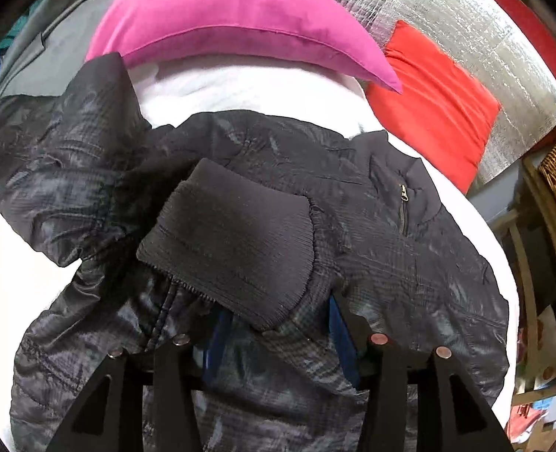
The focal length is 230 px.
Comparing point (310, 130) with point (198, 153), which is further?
point (310, 130)

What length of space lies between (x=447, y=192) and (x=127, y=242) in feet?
1.594

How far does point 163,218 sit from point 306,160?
0.154m

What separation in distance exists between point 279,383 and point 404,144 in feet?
1.405

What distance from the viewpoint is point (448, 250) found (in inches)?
9.49

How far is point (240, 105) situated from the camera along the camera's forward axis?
0.812ft

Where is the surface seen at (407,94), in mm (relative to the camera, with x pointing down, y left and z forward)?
(-313, -303, 409)

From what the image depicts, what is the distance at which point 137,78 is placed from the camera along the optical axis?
8.89 inches

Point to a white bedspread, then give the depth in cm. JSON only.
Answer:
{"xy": [240, 91], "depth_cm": 24.6}

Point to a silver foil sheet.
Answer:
(474, 38)

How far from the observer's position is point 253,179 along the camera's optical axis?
0.598 feet

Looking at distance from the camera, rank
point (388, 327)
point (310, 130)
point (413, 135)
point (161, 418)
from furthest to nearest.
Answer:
point (413, 135), point (310, 130), point (388, 327), point (161, 418)

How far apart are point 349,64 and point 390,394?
309mm

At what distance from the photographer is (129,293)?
0.111 meters

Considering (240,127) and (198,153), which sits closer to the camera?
(198,153)

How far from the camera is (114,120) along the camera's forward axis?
120mm

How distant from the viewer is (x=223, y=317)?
0.312ft

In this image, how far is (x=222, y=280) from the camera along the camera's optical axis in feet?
0.355

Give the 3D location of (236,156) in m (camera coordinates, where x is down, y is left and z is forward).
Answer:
(-0.061, 0.036, 0.190)
